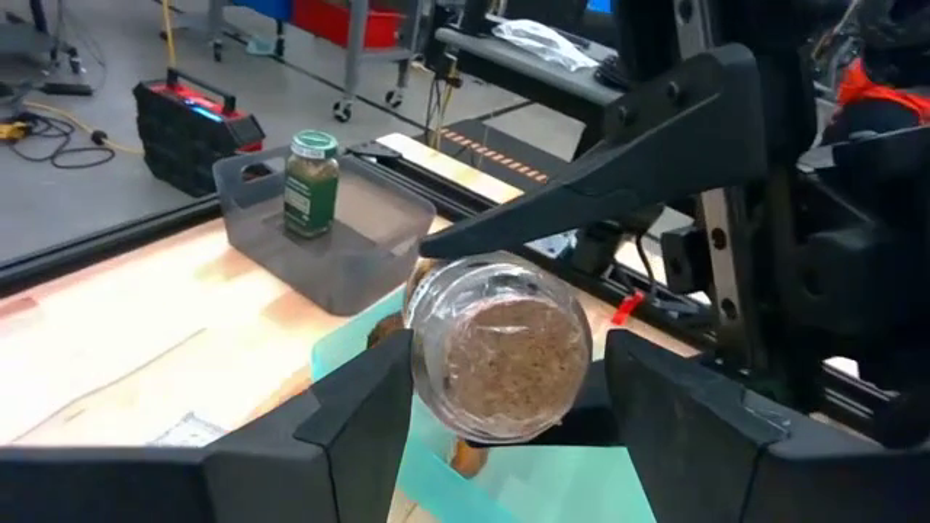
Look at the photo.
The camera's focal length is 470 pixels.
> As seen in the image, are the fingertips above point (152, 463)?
yes
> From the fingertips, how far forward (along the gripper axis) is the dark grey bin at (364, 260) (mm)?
294mm
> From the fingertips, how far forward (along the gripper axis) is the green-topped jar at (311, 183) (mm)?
389mm
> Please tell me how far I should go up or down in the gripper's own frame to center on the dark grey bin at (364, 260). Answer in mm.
down by 82mm
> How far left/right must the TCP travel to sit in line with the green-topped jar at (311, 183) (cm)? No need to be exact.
left by 17cm
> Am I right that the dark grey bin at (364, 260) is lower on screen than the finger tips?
no
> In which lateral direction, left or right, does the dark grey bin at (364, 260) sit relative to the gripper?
left
